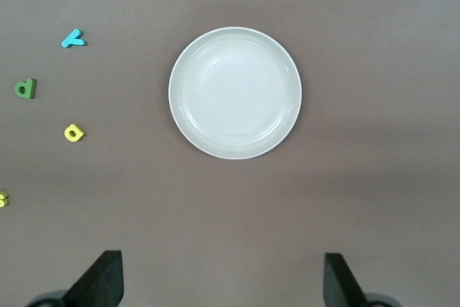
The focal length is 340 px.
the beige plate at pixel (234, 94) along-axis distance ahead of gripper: 37.8 centimeters
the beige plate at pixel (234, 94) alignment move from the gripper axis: left 0.7 centimeters / up 8.1 centimeters
